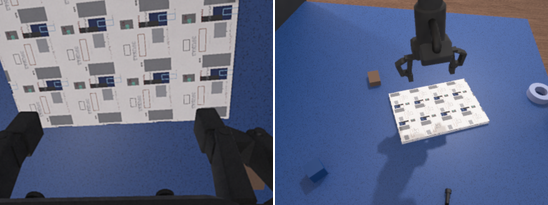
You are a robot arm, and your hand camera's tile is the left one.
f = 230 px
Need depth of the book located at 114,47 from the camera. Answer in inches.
7.9 in

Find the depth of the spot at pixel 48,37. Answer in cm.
20.2 cm

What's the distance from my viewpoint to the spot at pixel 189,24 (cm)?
18.9 cm

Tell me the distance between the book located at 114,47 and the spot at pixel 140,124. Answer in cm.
9.0 cm

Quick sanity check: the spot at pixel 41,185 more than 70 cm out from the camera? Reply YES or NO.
NO

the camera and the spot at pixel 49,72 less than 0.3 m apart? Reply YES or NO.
YES

